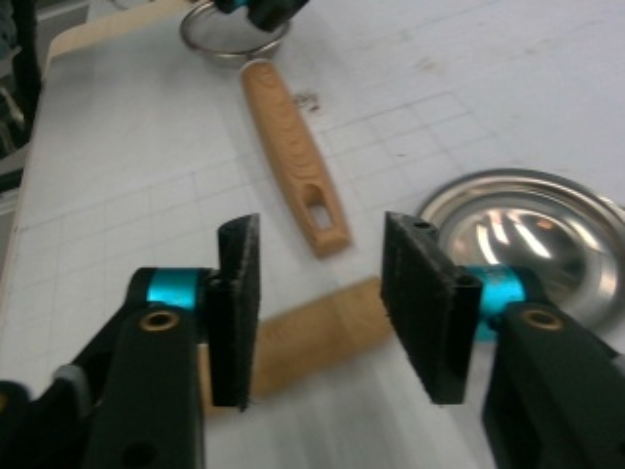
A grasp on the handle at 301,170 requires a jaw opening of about 2 centimetres.
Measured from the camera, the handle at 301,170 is 18 centimetres away.
